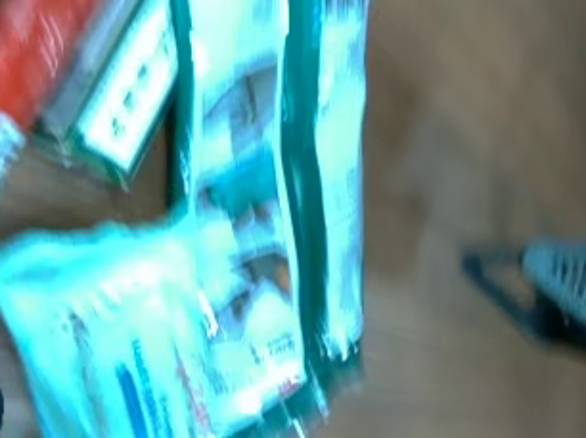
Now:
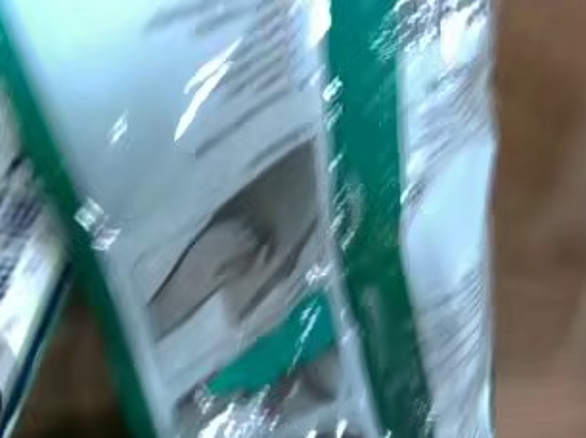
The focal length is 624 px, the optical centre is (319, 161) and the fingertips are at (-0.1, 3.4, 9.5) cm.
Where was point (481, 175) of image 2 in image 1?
[357, 114]
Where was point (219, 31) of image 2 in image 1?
out of view
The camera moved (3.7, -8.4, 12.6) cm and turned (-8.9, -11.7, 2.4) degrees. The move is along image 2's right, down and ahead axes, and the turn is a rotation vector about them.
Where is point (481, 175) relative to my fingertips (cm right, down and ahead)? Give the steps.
Same point in image 1: (357, 114)
Lens distortion: small
Corrected for the turn = (357, 114) rotated by (8.9, 11.7, -2.4) degrees = (487, 6)
Shift in y = 6 − 175 = -169 px
Pixels from centre = 6 − 161 = -155 px
Depth = (focal length × move down − pixels from centre × move ahead) ÷ shift = (624 × (-8.4) − (-155) × 12.6) ÷ (-169) = (-5241.6 − (-1953)) ÷ (-169) = -3288.6 ÷ (-169) = 19.5 cm
Right of the camera = (x − centre x) × depth ÷ focal length = (481 − 319) × 19.5 ÷ 624 = 5.1 cm
Down from the camera = (y − centre y) × depth ÷ focal length = (175 − 161) × 19.5 ÷ 624 = 0.4 cm
From the fingertips = (right, down, depth) − fingertips = (5.1, 0.4, 19.5) − (-0.1, 3.4, 9.5) = (5.2, -3.0, 10.0) cm
Between the fingers? no
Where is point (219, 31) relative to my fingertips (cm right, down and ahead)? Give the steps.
Same point in image 1: out of view, so can't triangulate
Depth by eye ≈ 11.6 cm
Right of the camera = (x − centre x) × depth ÷ focal length = (219 − 319) × 11.6 ÷ 624 = -1.9 cm
Down from the camera = (y − centre y) × depth ÷ focal length = (31 − 161) × 11.6 ÷ 624 = -2.4 cm
From the fingertips = (right, down, depth) − fingertips = (-1.9, -2.4, 11.6) − (-0.1, 3.4, 9.5) = (-1.8, -5.8, 2.1) cm
Between the fingers? no
